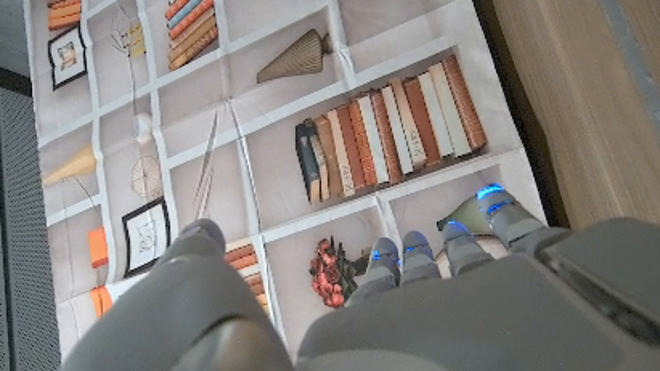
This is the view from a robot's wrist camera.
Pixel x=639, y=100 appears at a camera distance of 264 mm.
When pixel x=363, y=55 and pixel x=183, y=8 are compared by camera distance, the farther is pixel x=183, y=8.
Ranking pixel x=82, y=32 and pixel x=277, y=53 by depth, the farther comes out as pixel x=82, y=32.
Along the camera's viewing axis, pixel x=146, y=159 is 633 mm out.
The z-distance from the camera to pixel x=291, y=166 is 552 mm.
